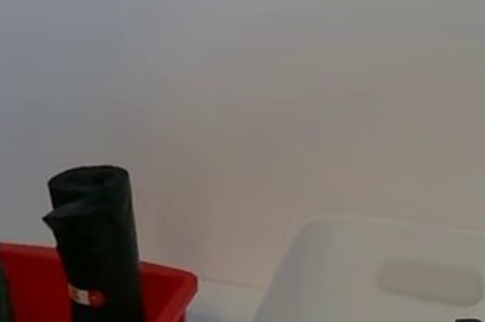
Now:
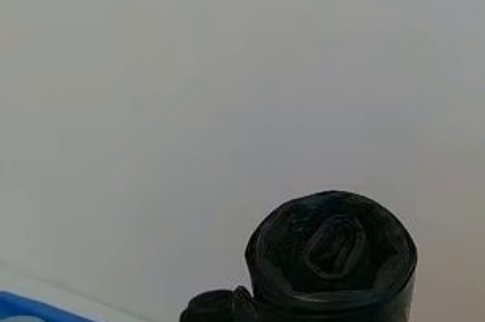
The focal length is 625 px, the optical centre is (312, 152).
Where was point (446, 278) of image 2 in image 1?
[180, 141]
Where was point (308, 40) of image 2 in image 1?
out of view
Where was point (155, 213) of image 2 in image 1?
out of view
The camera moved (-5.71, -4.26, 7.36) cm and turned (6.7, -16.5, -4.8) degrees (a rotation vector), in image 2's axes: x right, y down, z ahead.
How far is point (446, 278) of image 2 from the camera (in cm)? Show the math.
Match in image 1: (180, 141)
Lens distortion: small
Without the rotation = (180, 141) rotated by (-6.7, 16.5, 4.8) degrees = (360, 211)
Parallax in x = 360 - 446 = -86 px
Pixels from centre = 360 - 312 = 48 px
Depth = (focal length * move right - pixels from centre * move ahead) / parallax = (625 * (-5.71) - 48 * 7.36) / (-86) = (-3568.75 - 353.28) / (-86) = -3922.03 / (-86) = 45.6 cm
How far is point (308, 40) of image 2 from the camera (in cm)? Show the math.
Match in image 1: out of view, so can't triangulate
Estimated depth ≈ 47.1 cm
